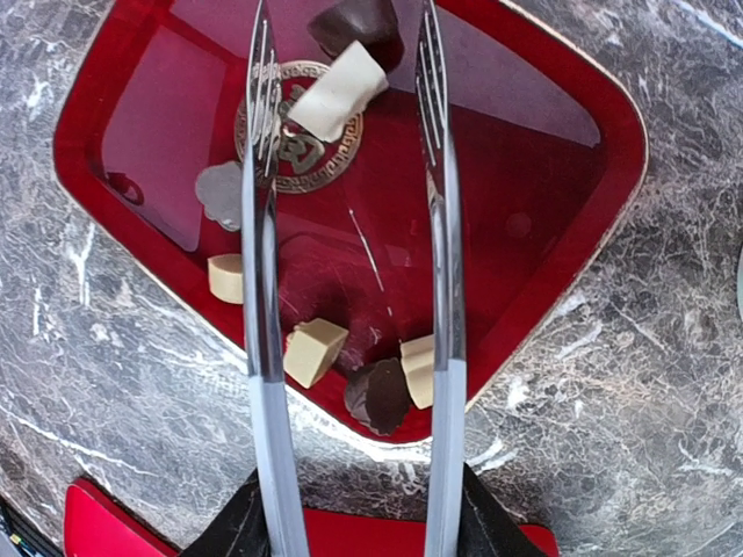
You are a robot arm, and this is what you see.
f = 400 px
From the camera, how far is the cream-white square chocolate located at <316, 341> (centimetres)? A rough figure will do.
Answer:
14
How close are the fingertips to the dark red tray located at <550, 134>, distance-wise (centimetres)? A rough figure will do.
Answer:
13
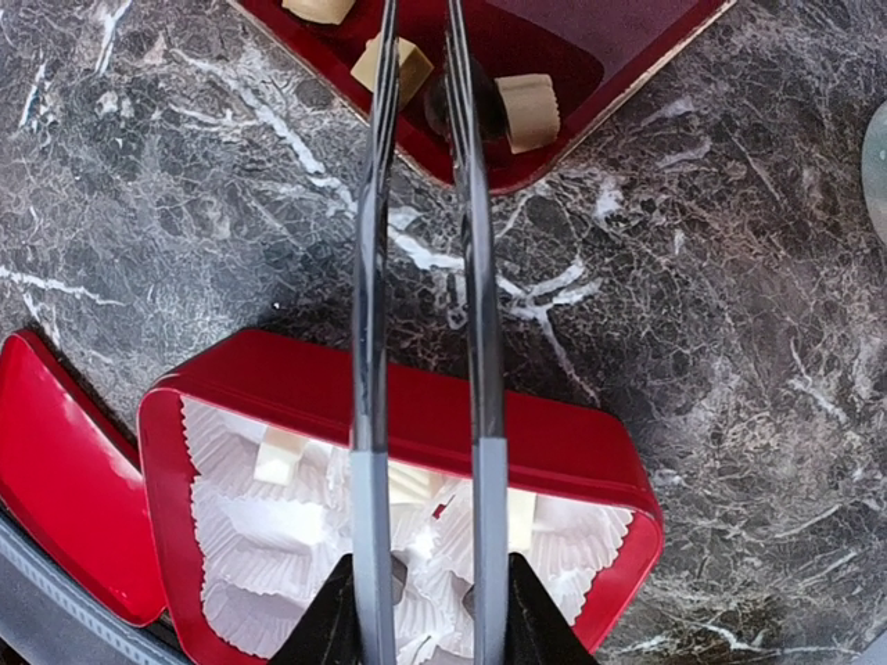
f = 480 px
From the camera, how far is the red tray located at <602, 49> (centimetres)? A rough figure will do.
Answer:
14
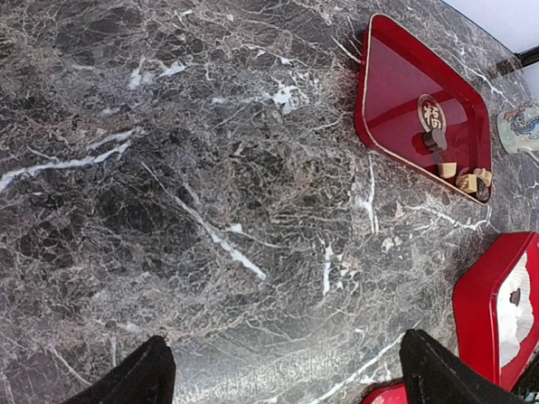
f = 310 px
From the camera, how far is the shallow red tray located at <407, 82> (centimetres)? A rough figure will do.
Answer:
32
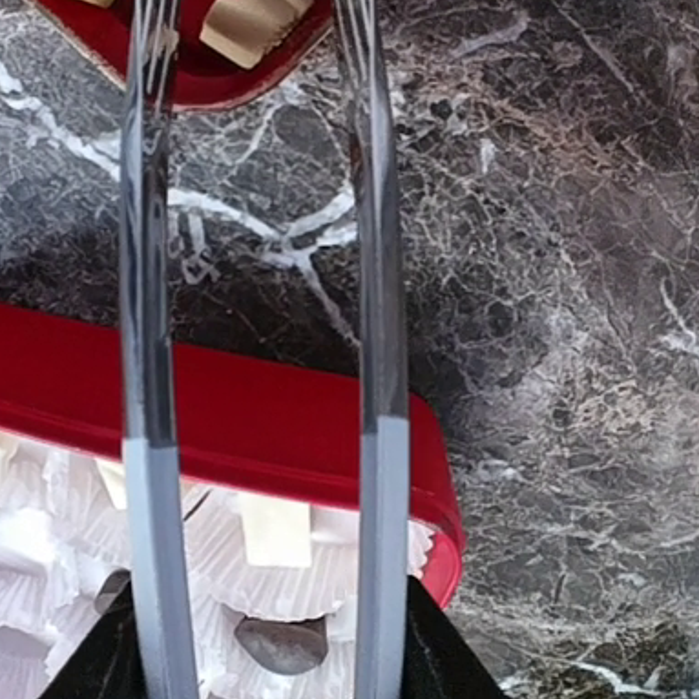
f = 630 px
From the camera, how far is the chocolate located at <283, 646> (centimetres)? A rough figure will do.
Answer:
20
